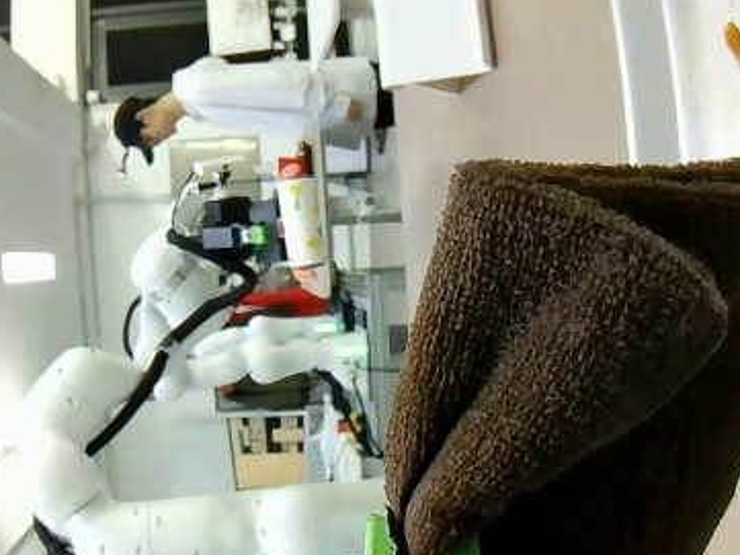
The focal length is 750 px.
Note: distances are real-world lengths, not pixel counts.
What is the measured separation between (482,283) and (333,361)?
90.74 inches

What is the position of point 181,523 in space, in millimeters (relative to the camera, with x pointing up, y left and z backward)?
(-307, 232, -878)

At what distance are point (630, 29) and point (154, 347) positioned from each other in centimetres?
91.5

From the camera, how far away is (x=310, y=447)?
10.610ft

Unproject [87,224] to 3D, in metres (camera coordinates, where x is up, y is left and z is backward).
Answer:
(0.426, 2.103, -5.328)

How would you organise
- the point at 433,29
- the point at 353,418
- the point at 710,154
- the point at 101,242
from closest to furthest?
the point at 710,154 < the point at 433,29 < the point at 353,418 < the point at 101,242

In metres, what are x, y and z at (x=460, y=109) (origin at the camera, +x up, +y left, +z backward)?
(0.183, -0.100, -0.801)

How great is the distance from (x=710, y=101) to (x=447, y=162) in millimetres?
519

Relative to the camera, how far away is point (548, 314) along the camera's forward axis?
0.357 ft

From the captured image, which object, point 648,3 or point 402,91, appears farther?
point 402,91

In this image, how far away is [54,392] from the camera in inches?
38.77

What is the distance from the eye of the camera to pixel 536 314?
11.0cm

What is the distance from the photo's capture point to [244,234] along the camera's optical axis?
99.5cm

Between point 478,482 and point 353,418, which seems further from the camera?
point 353,418

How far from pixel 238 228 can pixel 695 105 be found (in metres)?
0.731

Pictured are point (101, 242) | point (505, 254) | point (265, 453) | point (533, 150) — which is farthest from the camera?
point (101, 242)

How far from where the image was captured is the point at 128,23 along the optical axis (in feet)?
17.877

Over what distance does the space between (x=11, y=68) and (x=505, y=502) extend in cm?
490.1

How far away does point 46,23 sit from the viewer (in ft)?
16.573

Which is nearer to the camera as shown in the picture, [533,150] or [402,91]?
[533,150]

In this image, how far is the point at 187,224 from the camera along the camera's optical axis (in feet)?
3.430

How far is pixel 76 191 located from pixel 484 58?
5189mm

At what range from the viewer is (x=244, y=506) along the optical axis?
90.1 cm
